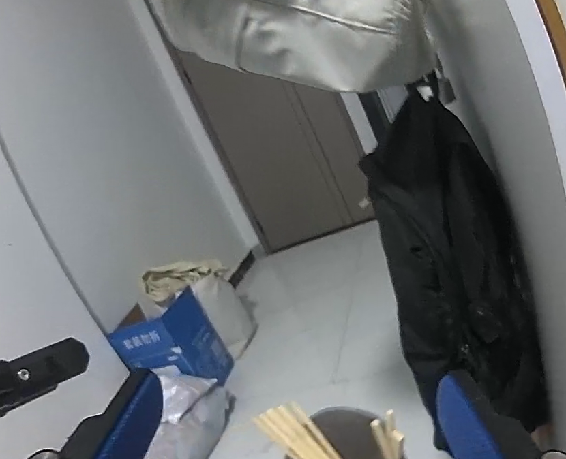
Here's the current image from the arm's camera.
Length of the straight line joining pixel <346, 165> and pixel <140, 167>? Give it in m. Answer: 1.169 m
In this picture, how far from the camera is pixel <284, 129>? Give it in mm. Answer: 2453 mm
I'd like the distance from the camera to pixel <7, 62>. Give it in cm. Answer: 132.8 cm
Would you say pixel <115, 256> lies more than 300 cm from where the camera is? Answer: no
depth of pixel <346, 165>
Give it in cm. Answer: 243.9 cm
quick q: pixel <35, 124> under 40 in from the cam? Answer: no
